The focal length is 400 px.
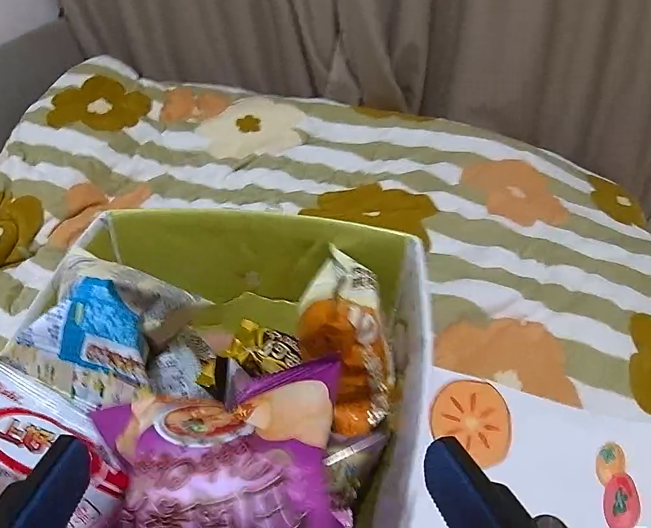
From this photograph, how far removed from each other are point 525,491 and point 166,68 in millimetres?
1545

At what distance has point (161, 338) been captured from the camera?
0.225 m

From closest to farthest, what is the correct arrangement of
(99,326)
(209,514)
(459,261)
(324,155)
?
(209,514) < (99,326) < (459,261) < (324,155)

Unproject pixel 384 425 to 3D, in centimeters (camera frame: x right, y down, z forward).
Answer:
(3.7, 9.4, 22.1)

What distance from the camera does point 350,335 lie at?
0.211 meters

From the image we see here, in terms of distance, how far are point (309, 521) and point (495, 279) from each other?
658 mm

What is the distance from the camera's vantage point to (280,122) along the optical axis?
995mm

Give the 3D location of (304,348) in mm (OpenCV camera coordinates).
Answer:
(-11, 48, 222)

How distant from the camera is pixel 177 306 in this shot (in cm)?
23.6

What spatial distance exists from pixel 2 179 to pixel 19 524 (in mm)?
1029

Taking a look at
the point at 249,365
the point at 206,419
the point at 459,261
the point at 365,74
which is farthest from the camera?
the point at 365,74

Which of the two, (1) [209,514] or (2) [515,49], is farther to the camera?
(2) [515,49]

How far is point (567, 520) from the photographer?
0.792 feet

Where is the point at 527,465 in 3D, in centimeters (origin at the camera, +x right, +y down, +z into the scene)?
(18.4, 16.1, 27.9)

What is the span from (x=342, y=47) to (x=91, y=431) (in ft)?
3.994

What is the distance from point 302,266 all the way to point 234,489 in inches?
8.18

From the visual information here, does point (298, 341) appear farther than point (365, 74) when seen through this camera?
No

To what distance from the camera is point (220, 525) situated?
10.2 cm

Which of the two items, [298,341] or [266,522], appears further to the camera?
[298,341]

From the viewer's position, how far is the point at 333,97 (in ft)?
3.957

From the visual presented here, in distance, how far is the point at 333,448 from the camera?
195mm

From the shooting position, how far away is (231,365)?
24.5cm

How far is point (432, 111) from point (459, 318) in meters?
0.852
